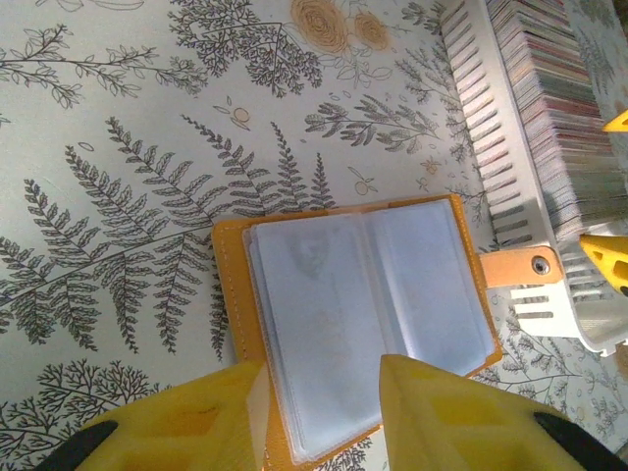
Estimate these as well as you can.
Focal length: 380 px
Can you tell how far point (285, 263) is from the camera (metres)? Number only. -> 0.160
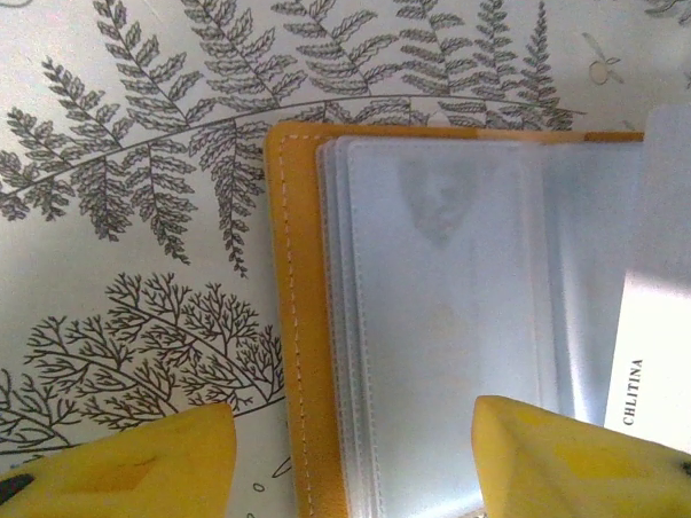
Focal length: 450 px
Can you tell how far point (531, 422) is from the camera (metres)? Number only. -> 0.077
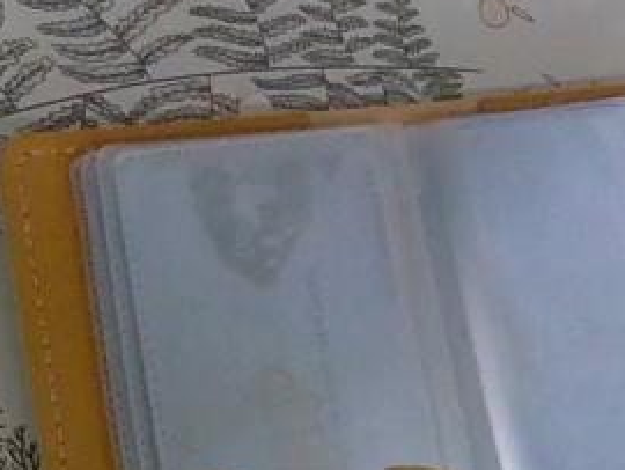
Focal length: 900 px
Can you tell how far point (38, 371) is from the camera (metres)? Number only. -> 0.139
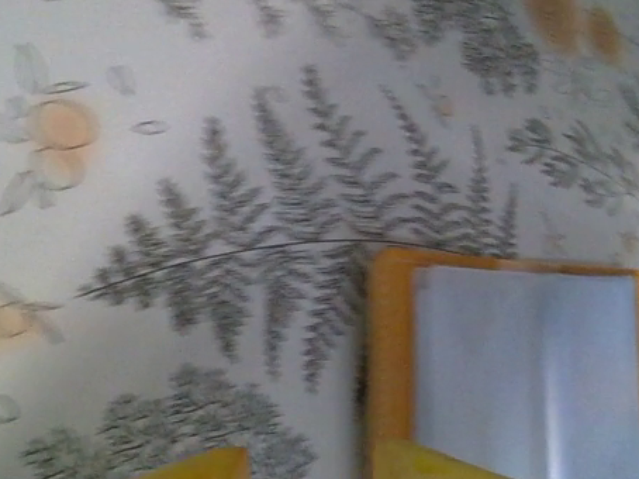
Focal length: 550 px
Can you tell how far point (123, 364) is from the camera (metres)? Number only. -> 0.120
